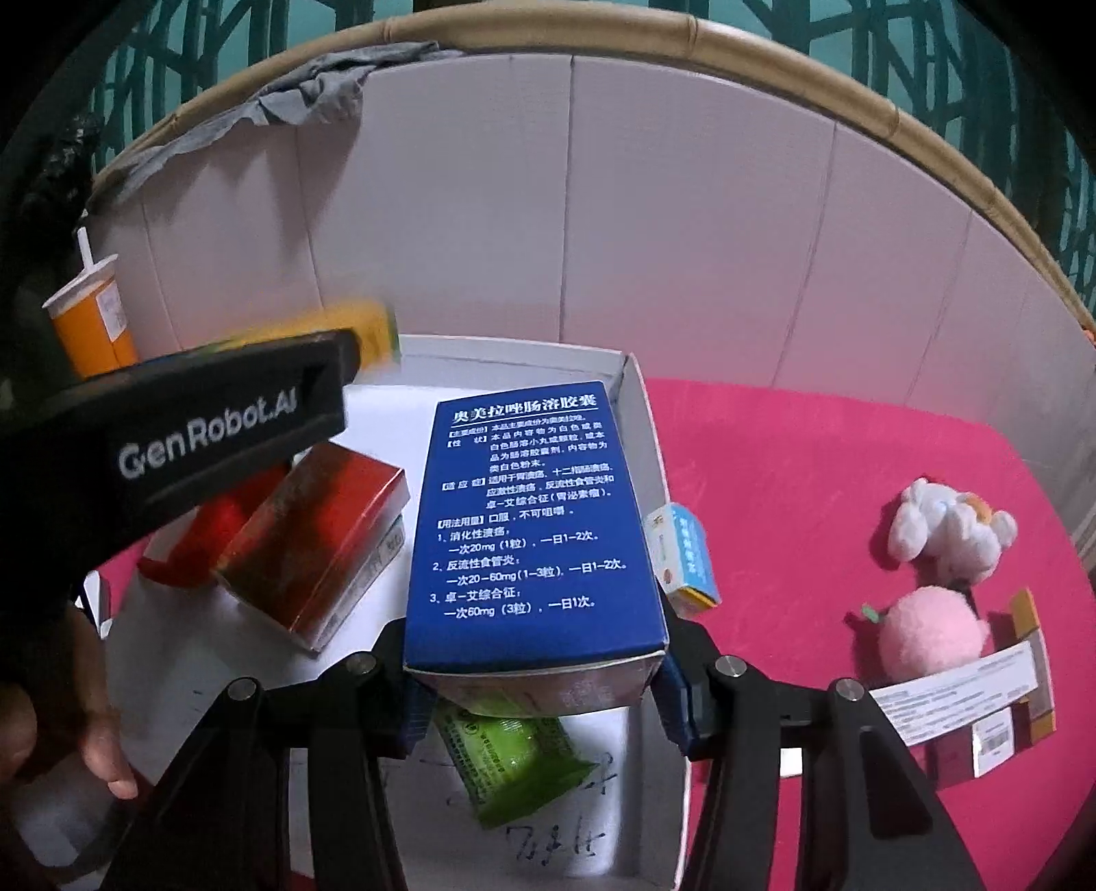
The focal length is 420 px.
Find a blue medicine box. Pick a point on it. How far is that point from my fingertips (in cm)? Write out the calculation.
Where the fingertips would meet: at (544, 590), depth ~ 12.9 cm
Blue medicine box: at (535, 521), depth ~ 8.8 cm
Forward = object depth - fingertip depth = 8.8 - 12.9 = -4.1 cm
Right of the fingertips ~ -0.2 cm
Down from the fingertips ~ -2.6 cm
Total distance = sqrt(forward**2 + right**2 + down**2) = sqrt((-4.1)**2 + (-0.2)**2 + (-2.6)**2) = 4.9 cm
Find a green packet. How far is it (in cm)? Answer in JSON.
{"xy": [514, 761], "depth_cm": 12.8}
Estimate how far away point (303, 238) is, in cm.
24.9
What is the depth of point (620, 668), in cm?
7.1
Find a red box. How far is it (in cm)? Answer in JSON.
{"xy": [322, 542], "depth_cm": 14.6}
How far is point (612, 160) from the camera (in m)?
0.22
